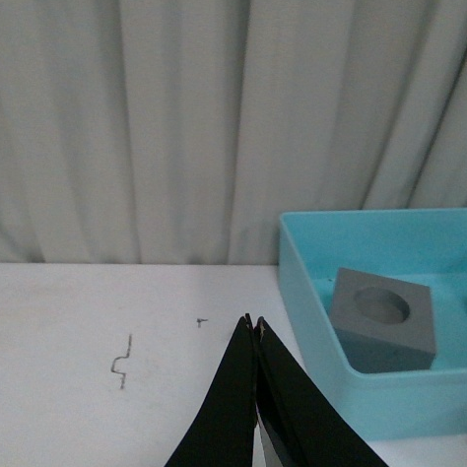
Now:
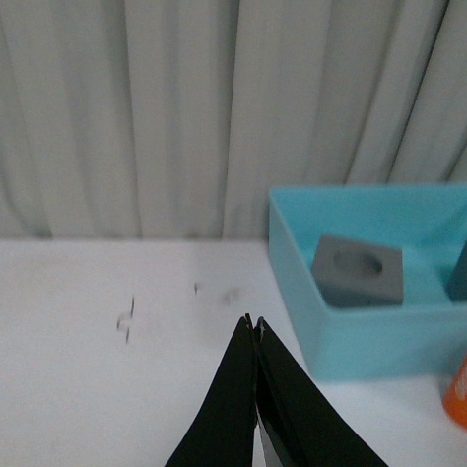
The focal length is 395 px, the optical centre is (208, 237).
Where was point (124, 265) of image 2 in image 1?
[121, 295]
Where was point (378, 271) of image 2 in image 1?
[405, 314]
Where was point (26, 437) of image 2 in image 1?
out of view
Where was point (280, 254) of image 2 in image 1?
[292, 289]
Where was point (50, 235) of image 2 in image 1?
[43, 261]
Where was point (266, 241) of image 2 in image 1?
[276, 269]
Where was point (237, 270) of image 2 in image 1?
[245, 301]
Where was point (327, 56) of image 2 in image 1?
[346, 69]
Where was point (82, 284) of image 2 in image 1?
[74, 317]
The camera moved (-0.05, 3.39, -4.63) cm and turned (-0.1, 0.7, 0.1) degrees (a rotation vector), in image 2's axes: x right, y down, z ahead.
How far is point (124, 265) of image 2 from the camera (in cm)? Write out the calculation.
In image 1: (121, 295)
Lens distortion: small
With the camera's turn undone = (121, 295) rotated by (0.1, -0.7, -0.1) degrees = (116, 295)
Disparity in y = 295 - 265 = 30 px
Pixels from centre = 295 - 237 = 58 px
Depth = (focal length * move down - pixels from centre * move ahead) / disparity = (395 * 3.39 - 58 * (-4.63)) / 30 = (1339.05 - (-268.54)) / 30 = 1607.59 / 30 = 53.6 cm
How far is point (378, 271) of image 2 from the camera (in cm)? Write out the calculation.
In image 1: (405, 314)
Lens distortion: small
With the camera's turn undone = (405, 314) rotated by (0.1, -0.7, -0.1) degrees = (399, 312)
Disparity in y = 312 - 271 = 41 px
Pixels from centre = 312 - 237 = 75 px
Depth = (focal length * move down - pixels from centre * move ahead) / disparity = (395 * 3.39 - 75 * (-4.63)) / 41 = (1339.05 - (-347.25)) / 41 = 1686.3 / 41 = 41.1 cm
